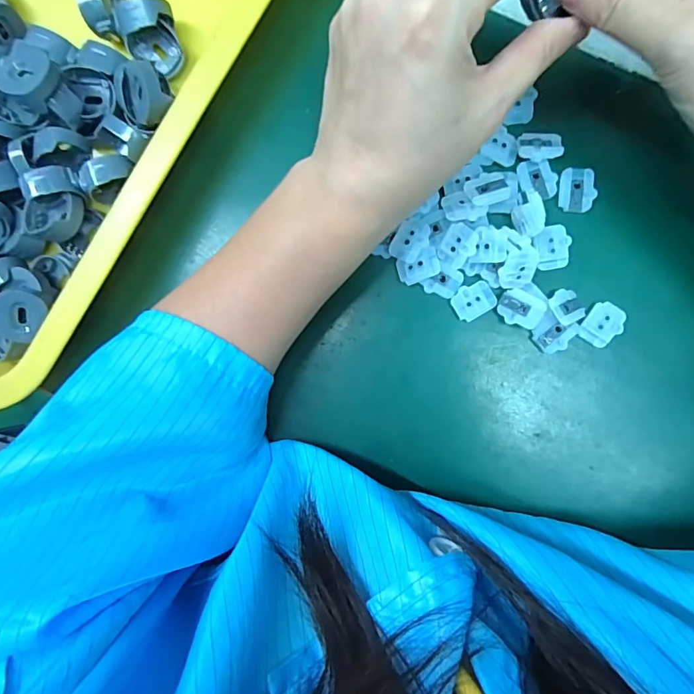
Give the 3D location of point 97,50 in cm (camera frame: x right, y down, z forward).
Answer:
(-12.7, -15.1, 23.2)

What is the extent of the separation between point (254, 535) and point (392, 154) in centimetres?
15.7

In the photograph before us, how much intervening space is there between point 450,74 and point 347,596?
0.628 ft

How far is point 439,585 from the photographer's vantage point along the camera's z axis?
0.537 feet

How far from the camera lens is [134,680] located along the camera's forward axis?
151 mm

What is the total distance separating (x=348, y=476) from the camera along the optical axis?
0.663ft

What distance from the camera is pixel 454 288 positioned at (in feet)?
0.785

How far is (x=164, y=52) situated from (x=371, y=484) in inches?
9.85

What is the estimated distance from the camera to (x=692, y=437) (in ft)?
0.768

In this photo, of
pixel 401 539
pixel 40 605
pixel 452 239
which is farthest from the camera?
pixel 452 239

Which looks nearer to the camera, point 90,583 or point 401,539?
point 90,583

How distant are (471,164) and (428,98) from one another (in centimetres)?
8.2

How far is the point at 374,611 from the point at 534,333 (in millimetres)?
152

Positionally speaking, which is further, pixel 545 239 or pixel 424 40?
pixel 545 239

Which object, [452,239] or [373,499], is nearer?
[373,499]

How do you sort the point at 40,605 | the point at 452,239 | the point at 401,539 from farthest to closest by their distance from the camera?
the point at 452,239
the point at 401,539
the point at 40,605

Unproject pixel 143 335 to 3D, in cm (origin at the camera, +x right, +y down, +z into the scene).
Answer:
(-8.9, -0.5, 20.0)

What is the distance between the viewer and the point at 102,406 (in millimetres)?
181

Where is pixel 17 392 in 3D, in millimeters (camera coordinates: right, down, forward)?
(-164, 23, 228)

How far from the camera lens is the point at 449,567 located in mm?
168

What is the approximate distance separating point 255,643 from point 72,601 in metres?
0.060

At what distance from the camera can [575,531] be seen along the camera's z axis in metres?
0.216

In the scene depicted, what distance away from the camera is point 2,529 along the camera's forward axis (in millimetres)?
169
